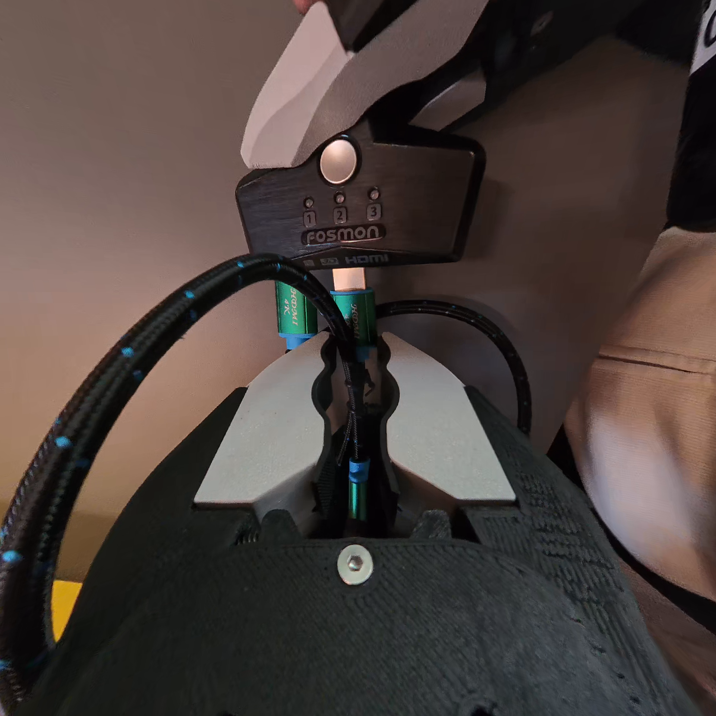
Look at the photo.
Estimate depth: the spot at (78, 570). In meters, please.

It's 0.172 meters away.

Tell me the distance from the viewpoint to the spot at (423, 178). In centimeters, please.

10.3 centimeters or so.

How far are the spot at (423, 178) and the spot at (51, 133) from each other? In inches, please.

Just about 7.1 inches.

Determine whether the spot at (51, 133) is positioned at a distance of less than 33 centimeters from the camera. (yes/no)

yes

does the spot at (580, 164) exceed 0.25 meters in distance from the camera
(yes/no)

no

